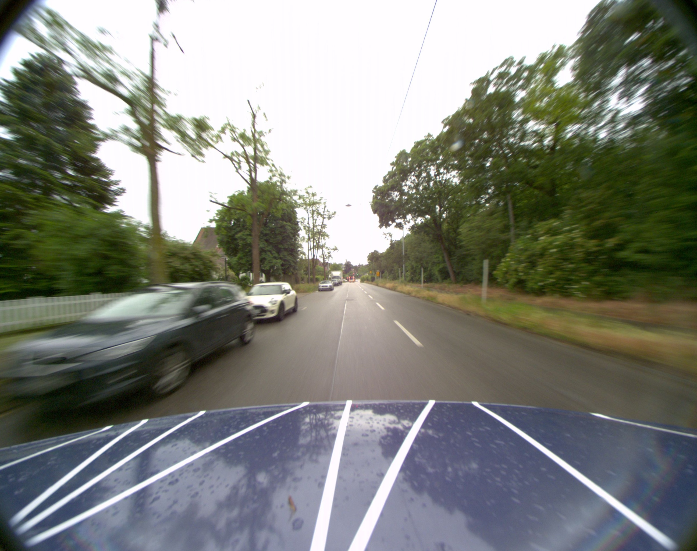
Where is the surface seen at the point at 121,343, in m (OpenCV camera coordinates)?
(-2.88, 0.83, 3.09)

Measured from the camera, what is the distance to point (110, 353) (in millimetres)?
2860

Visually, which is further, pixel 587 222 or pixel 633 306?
pixel 587 222

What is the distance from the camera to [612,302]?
441 inches

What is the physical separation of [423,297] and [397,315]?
296 inches

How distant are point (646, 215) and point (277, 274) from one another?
30.4m

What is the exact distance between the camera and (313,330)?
7.77 metres

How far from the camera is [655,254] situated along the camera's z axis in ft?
29.8

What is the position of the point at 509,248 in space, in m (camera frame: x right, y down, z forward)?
(13.44, -2.44, 20.56)

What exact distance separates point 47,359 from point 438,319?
31.0 feet

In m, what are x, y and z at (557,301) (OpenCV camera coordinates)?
(9.31, 1.04, 10.98)

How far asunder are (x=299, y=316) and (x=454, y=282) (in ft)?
75.0

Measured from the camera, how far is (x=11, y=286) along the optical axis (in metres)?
13.6

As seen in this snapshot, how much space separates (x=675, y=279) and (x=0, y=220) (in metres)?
32.2

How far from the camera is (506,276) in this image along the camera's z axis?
54.8 ft

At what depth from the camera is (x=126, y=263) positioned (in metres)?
9.68

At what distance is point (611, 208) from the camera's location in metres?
13.9

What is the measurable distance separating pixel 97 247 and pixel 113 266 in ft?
2.61

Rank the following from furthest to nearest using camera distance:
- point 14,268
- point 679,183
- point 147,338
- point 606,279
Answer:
point 14,268
point 606,279
point 679,183
point 147,338

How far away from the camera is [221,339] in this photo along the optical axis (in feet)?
15.5

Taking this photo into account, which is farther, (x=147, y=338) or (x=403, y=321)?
(x=403, y=321)

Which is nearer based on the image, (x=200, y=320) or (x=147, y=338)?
(x=147, y=338)

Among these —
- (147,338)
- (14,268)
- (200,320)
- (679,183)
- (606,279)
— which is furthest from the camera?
(14,268)
